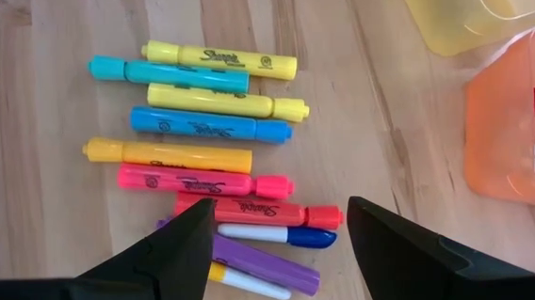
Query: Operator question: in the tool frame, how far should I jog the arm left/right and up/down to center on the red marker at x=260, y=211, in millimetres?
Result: Left: 10mm; down: 54mm.
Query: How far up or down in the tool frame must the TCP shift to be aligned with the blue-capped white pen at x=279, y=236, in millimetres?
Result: Down: 74mm.
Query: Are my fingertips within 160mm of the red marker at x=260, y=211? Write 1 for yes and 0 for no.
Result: 1
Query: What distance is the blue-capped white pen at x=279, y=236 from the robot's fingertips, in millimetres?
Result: 120mm.
